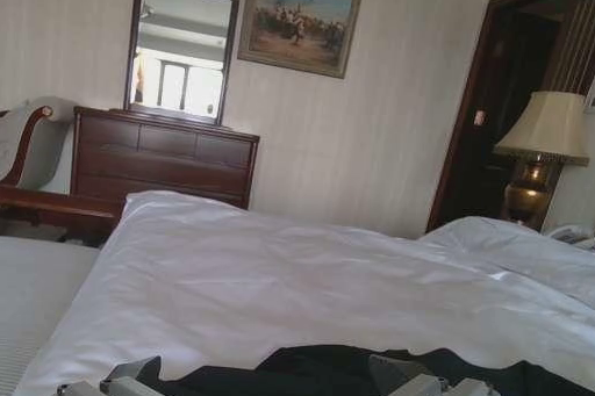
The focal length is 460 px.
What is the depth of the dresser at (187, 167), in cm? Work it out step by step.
Real size ≈ 113.7 cm
Endpoints: (74, 149), (251, 178)
Size in pixels = √((251 − 74)² + (178 − 149)²) = 179 px
Distance = focal length × real size ÷ size in pixels = 460 × 113.7 ÷ 179 = 292.2 cm
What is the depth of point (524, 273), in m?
1.28
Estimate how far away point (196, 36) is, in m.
3.14
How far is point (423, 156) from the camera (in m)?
3.60
